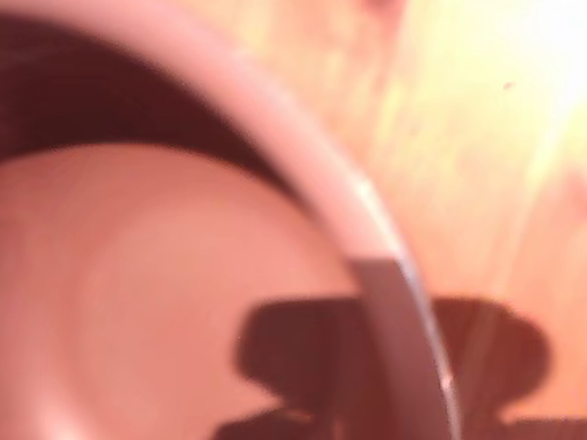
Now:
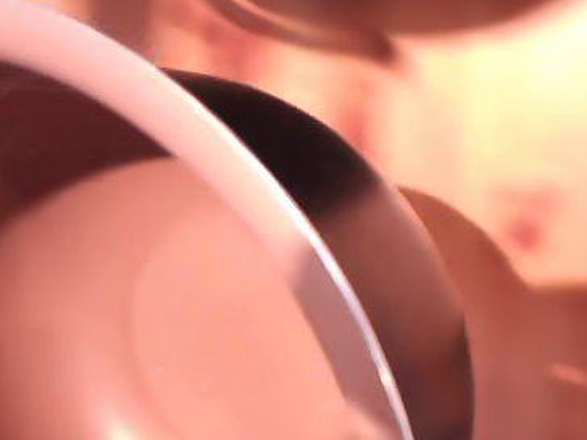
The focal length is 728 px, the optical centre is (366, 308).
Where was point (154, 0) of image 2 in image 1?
out of view
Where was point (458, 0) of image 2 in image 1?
out of view
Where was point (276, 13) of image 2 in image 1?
out of view
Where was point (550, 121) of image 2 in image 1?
out of view
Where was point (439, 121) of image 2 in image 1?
out of view
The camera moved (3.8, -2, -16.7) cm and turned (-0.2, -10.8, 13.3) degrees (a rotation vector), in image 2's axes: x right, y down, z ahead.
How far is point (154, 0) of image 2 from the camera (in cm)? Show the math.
Same point in image 1: out of view, so can't triangulate
Depth: about 38.4 cm
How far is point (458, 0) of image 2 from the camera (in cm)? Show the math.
Same point in image 1: out of view, so can't triangulate
Depth: about 33.6 cm
